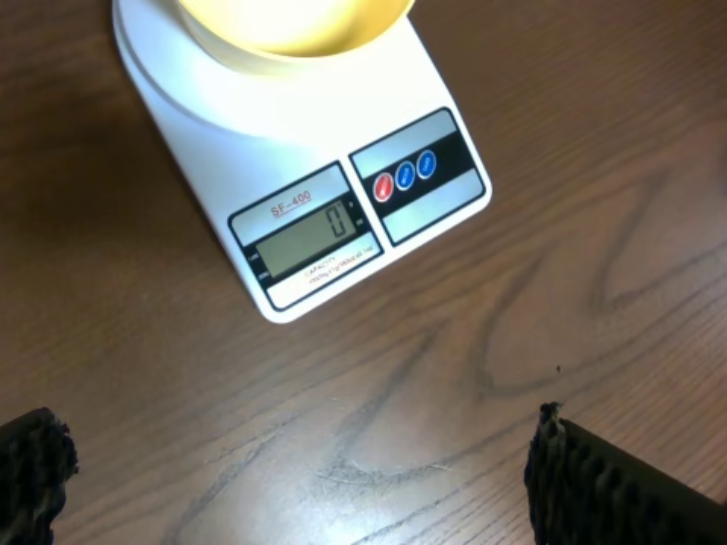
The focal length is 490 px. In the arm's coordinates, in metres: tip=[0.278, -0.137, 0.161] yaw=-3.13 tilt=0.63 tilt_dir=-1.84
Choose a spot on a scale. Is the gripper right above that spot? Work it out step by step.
Scale: at (327, 158)
Where the gripper would land: (239, 381)
Offset right in the picture ≈ 0.041 m
Offset up in the picture ≈ 0.116 m
Picture right, in the arm's axes = (cos(yaw), sin(yaw)) = (cos(-3.13), sin(-3.13)) = (-1.000, -0.012)
Picture up, in the arm's axes = (-sin(yaw), cos(yaw)) = (0.012, -1.000)
Move = offset right · picture right + offset up · picture up = 0.041 · (-1.000, -0.012) + 0.116 · (0.012, -1.000) = (-0.040, -0.116) m
New position = tip + move = (0.278, -0.137) + (-0.040, -0.116) = (0.238, -0.253) m
Length of the move = √((-0.040)² + (-0.116)²) = 0.123 m
Lined up (within 0.02 m)? 0.123 ≥ 0.02, so no
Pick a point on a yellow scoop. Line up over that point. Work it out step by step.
Yellow scoop: at (280, 31)
Where the gripper would land: (239, 381)
Offset right in the picture ≈ 0.012 m
Offset up in the picture ≈ 0.172 m
Picture right, in the arm's axes = (cos(yaw), sin(yaw)) = (cos(-3.13), sin(-3.13)) = (-1.000, -0.012)
Picture up, in the arm's axes = (-sin(yaw), cos(yaw)) = (0.012, -1.000)
Move = offset right · picture right + offset up · picture up = 0.012 · (-1.000, -0.012) + 0.172 · (0.012, -1.000) = (-0.010, -0.172) m
New position = tip + move = (0.278, -0.137) + (-0.010, -0.172) = (0.268, -0.309) m
Length of the move = √((-0.010)² + (-0.172)²) = 0.172 m
Lined up already (within 0.02 m)? 0.172 ≥ 0.02, so no
